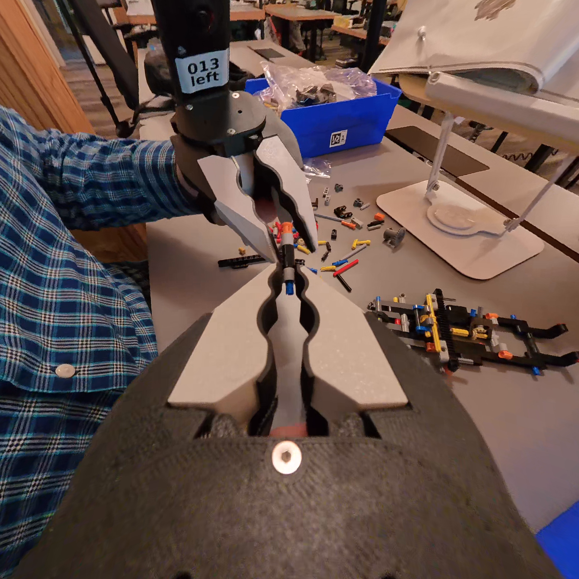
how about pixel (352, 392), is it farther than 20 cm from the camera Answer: no
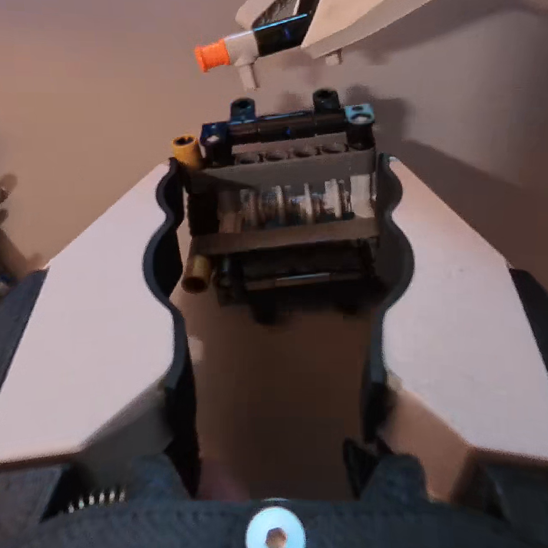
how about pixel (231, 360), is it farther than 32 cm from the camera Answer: no
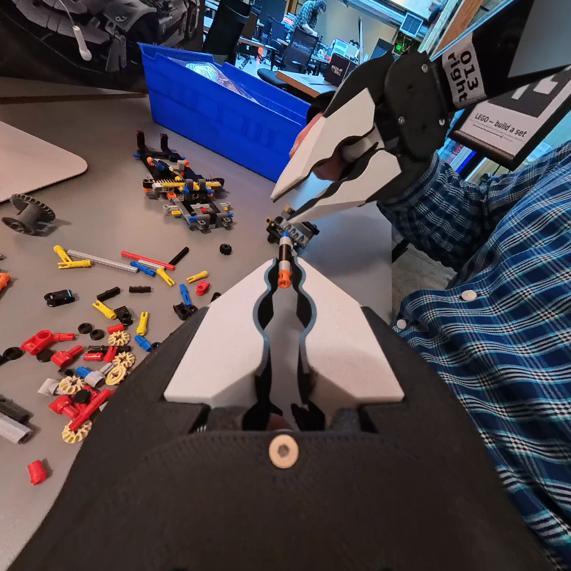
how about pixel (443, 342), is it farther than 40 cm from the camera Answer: no
